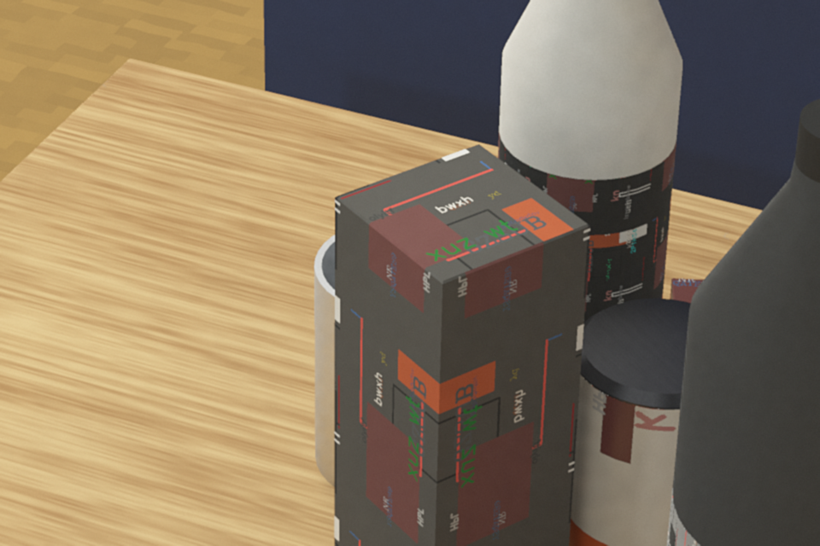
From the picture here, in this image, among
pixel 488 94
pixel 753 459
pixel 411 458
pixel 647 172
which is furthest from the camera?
pixel 488 94

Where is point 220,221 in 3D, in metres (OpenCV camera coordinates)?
(-0.096, -0.026, 1.353)

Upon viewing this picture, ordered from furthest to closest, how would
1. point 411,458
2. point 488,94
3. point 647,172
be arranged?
point 488,94 > point 647,172 > point 411,458

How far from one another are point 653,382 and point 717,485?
0.568 feet

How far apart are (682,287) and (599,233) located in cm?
14.3

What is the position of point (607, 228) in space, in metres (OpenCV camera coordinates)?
(0.084, -0.019, 1.127)

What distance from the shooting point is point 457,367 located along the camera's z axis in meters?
1.011

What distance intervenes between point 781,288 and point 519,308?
178 mm

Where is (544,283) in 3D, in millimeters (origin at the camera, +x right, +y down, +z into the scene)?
(51, 4, 1017)

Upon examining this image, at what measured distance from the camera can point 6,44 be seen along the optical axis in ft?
10.204

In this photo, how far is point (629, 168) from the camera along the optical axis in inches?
43.84

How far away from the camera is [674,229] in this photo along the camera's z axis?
4.442 feet

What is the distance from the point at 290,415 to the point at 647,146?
0.730ft

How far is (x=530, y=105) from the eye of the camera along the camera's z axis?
1.105 meters

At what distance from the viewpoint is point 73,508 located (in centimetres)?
116.4

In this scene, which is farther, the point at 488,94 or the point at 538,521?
the point at 488,94

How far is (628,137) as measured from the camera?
1.104 meters

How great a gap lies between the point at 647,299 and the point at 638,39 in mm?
109

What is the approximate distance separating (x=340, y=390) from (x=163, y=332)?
0.215 metres

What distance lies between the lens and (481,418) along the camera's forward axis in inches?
40.70

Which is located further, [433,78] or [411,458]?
[433,78]

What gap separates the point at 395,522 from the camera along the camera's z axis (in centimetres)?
107.7
